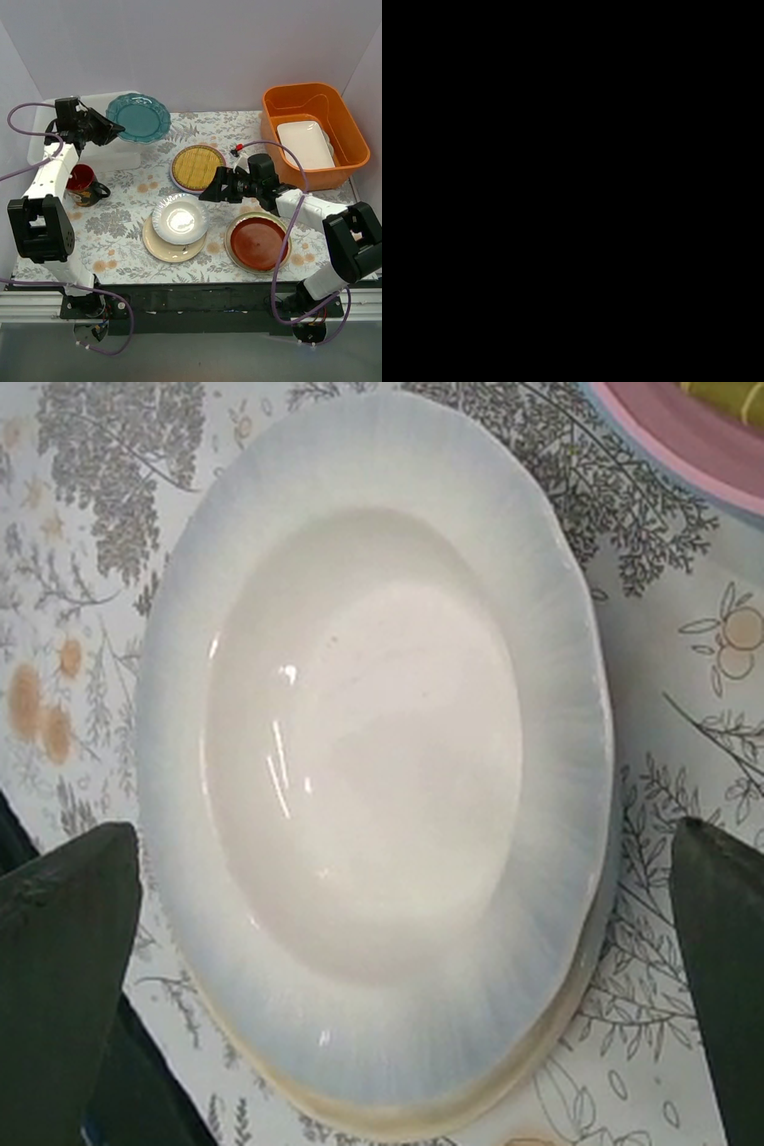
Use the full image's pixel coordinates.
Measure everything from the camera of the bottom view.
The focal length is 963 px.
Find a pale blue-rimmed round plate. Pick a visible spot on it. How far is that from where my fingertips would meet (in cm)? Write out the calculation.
Where the fingertips would meet: at (404, 843), depth ≈ 14.9 cm
Pale blue-rimmed round plate: at (367, 736), depth ≈ 28.2 cm
Forward = object depth − fingertip depth = 28.2 − 14.9 = 13.3 cm
Right of the fingertips ≈ -1.2 cm
Down from the fingertips ≈ -1.4 cm
Total distance = √(forward² + right² + down²) = √(13.3² + (-1.2)² + (-1.4)²) = 13.4 cm
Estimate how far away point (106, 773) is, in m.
0.427
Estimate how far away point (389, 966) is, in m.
0.253
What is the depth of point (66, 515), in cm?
45.6
